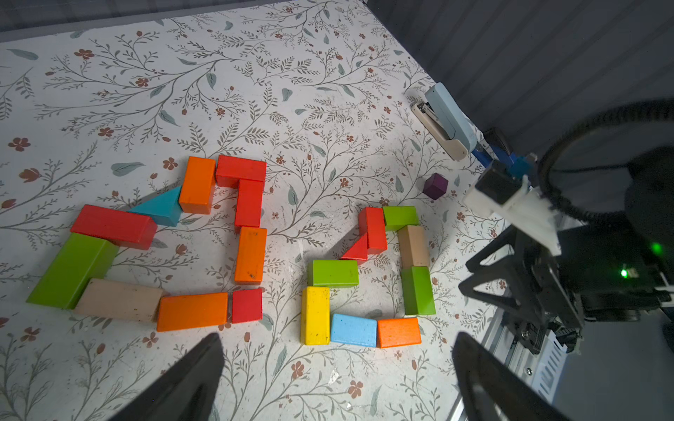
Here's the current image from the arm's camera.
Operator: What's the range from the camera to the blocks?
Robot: 26.8cm
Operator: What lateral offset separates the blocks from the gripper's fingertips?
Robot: Left: 9.9cm
